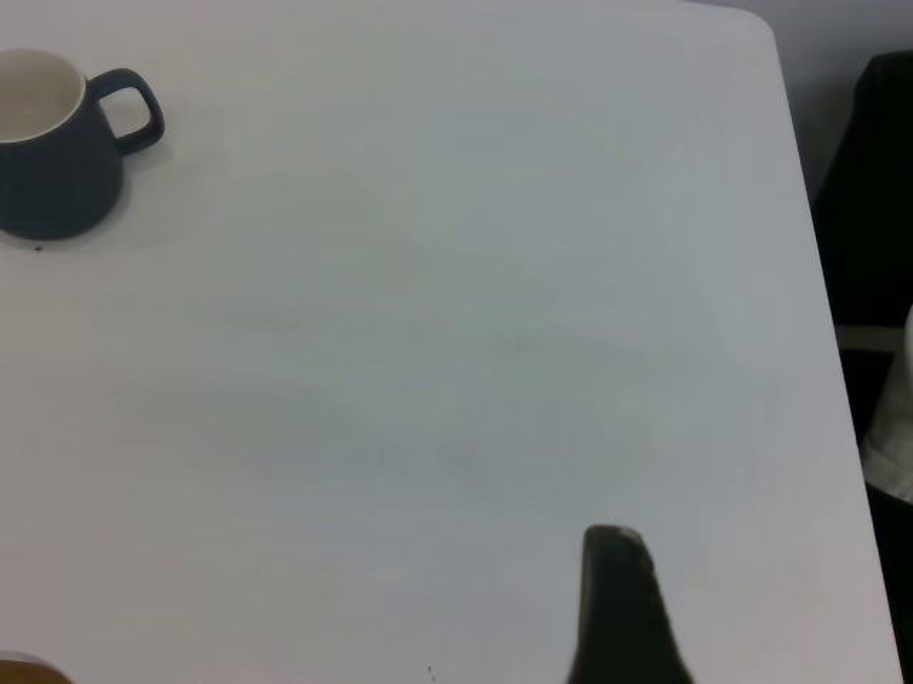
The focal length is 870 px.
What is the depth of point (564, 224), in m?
0.585
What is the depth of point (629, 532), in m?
0.480
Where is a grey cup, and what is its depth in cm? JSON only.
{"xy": [56, 143], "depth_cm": 48.3}
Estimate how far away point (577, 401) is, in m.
0.518
